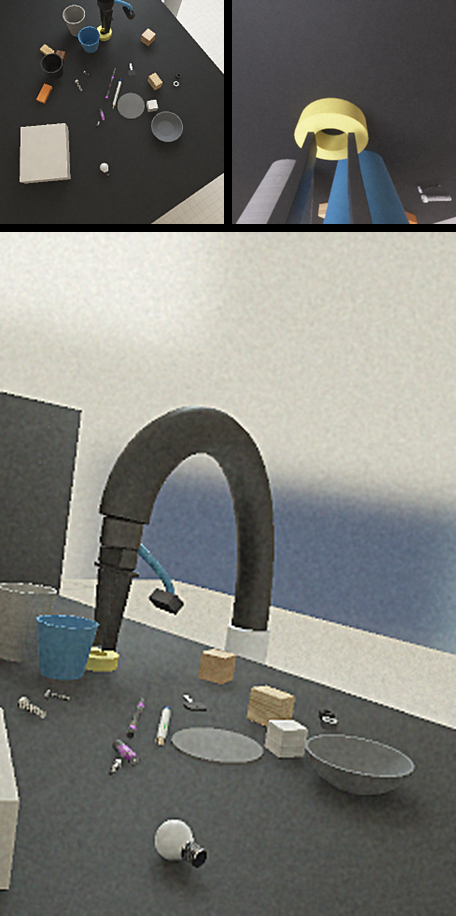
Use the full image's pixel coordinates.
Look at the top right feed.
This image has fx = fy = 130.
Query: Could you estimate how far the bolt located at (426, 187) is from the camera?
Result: The depth is 0.209 meters.
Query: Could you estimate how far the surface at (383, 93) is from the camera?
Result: The depth is 0.107 meters.
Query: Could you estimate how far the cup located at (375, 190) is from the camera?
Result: The depth is 0.119 meters.
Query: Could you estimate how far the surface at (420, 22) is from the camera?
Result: The depth is 0.076 meters.
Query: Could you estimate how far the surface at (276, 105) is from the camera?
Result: The depth is 0.117 meters.
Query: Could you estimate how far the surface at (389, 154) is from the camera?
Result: The depth is 0.163 meters.
